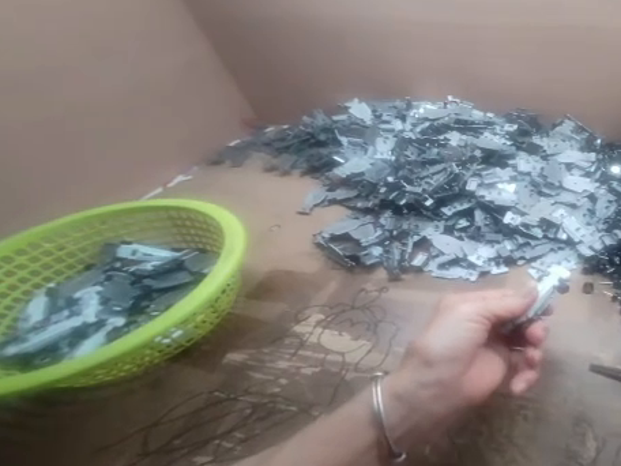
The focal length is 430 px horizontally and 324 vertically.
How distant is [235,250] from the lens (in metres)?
0.405

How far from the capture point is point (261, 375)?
1.279 feet

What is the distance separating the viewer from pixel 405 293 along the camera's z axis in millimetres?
401

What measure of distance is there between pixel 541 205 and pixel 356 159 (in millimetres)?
251

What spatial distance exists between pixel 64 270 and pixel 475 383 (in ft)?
1.394

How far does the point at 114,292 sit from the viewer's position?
49.3 cm

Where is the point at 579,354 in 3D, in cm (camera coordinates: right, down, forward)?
(19.6, 13.0, 29.1)

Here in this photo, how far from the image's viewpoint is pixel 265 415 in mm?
360

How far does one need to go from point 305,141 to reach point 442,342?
499mm

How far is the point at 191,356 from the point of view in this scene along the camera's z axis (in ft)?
1.412

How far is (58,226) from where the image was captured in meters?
0.514

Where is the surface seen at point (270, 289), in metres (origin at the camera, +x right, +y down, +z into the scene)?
(-0.031, 0.070, 0.466)

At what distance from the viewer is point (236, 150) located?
0.714 m

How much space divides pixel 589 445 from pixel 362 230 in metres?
0.319

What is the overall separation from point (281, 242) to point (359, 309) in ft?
0.497

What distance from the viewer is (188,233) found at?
1.686 ft

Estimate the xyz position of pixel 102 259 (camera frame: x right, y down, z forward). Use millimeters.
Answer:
(-178, 31, 536)
